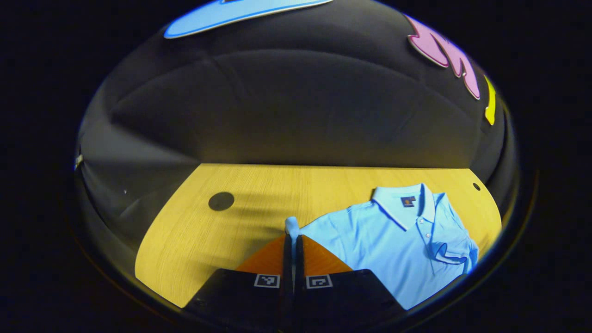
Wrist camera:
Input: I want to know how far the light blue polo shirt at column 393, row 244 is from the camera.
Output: ~0.163 m.
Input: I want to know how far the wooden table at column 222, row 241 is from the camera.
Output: ~0.180 m.
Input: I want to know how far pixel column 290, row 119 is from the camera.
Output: ~0.227 m.
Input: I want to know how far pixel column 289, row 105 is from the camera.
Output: ~0.203 m.
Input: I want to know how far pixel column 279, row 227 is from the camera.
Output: ~0.210 m.
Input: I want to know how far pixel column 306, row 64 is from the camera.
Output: ~0.145 m.
